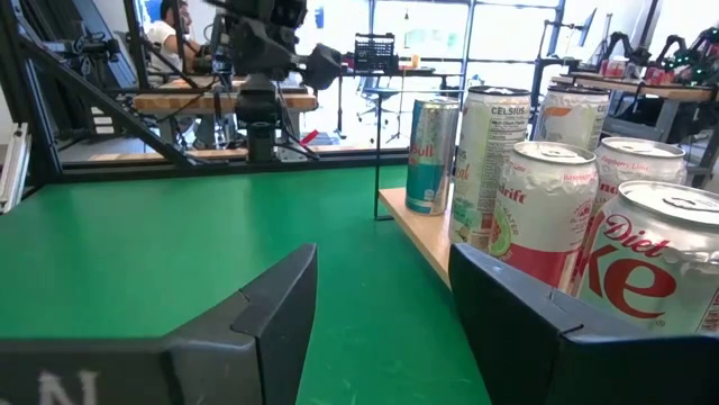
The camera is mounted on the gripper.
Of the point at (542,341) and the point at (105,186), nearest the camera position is the point at (542,341).
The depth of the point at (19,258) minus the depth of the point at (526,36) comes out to -306.0 centimeters.
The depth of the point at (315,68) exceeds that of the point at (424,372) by 20.7 centimeters.
